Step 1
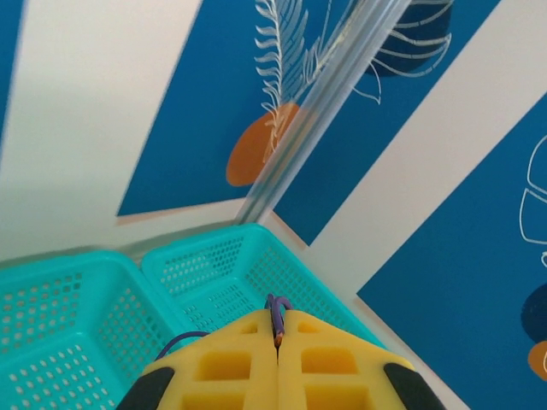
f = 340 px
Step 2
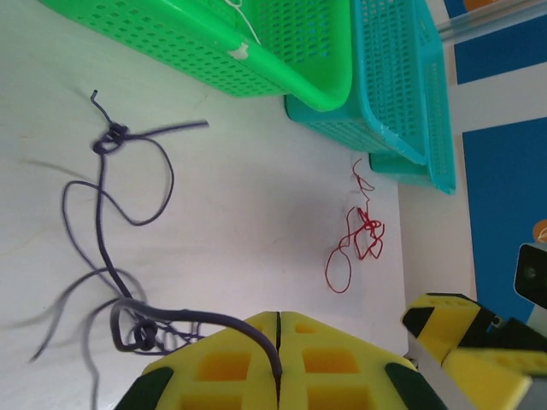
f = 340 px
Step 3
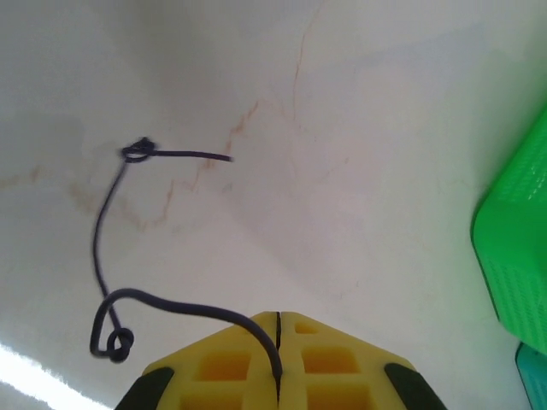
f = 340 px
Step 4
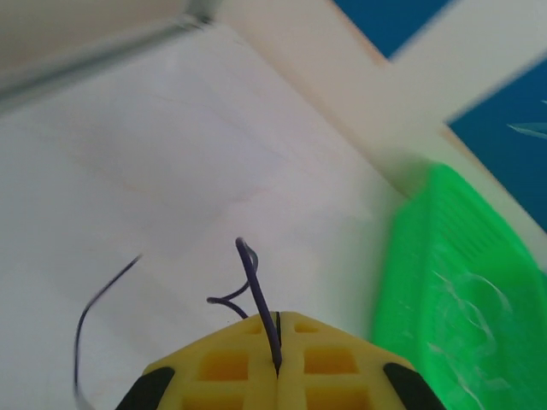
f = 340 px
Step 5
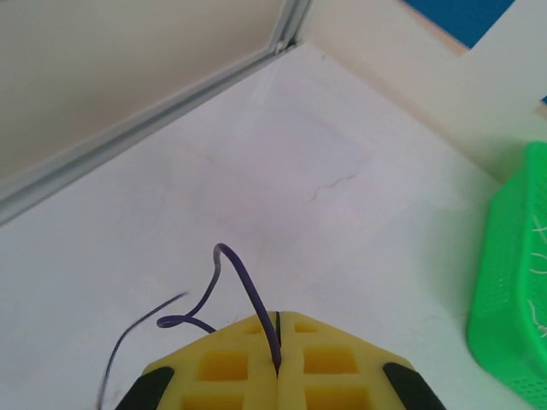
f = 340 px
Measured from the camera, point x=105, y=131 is 37.1 cm away.
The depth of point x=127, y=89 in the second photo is 22.5 cm.
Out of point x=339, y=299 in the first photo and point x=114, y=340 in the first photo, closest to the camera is point x=114, y=340 in the first photo.
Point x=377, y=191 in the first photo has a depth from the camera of 51.5 cm.
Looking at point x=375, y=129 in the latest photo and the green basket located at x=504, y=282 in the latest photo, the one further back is point x=375, y=129 in the latest photo.
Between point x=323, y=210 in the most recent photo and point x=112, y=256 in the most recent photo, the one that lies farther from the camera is point x=323, y=210 in the most recent photo.
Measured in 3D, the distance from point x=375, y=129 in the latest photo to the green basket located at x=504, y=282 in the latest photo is 27.7 cm.
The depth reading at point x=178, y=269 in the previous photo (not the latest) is 28.8 cm.
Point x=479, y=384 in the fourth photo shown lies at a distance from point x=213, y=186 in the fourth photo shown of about 43.0 cm.
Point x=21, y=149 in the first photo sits 27.2 cm from the camera.
